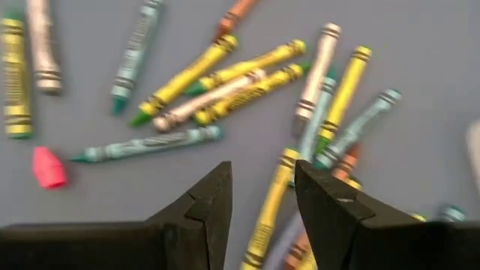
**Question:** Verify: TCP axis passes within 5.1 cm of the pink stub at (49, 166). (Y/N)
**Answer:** N

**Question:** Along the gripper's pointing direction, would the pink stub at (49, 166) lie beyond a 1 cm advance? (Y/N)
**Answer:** Y

